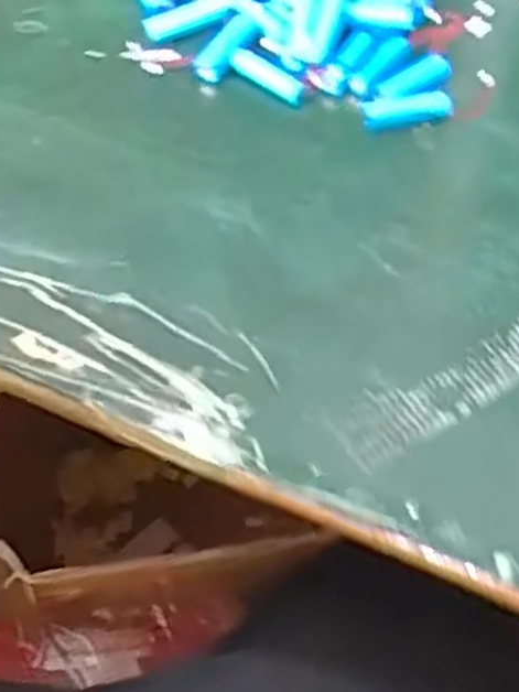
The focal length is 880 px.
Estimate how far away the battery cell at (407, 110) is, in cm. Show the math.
Edge pixels: (362, 116), (453, 105)
Real span ~ 5.4 cm
Apparent span = sqrt((453 - 362)**2 + (116 - 105)**2) = 92 px
Distance = focal length * real span / apparent span = 880 * 5.4 / 92 = 51.7 cm
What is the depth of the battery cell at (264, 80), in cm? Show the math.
Edge pixels: (231, 55), (302, 97)
Real span ~ 4.9 cm
Apparent span = sqrt((302 - 231)**2 + (97 - 55)**2) = 82 px
Distance = focal length * real span / apparent span = 880 * 4.9 / 82 = 52.6 cm
